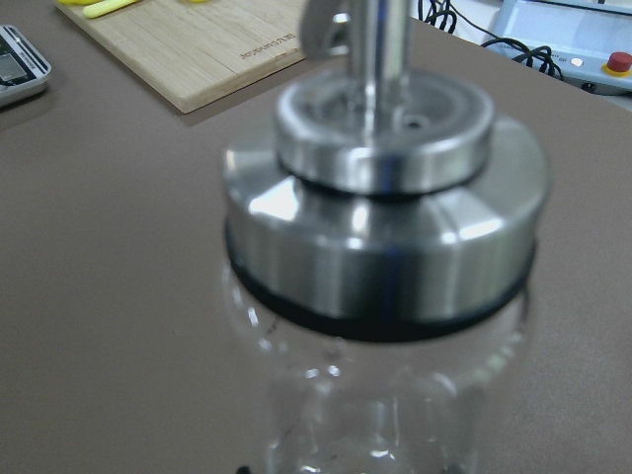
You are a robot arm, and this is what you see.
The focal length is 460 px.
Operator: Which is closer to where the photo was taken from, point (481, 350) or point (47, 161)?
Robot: point (481, 350)
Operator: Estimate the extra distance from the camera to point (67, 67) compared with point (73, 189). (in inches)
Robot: 4.7 in
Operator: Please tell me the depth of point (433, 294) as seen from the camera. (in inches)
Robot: 12.0 in
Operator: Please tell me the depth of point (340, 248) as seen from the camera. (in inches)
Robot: 11.4 in
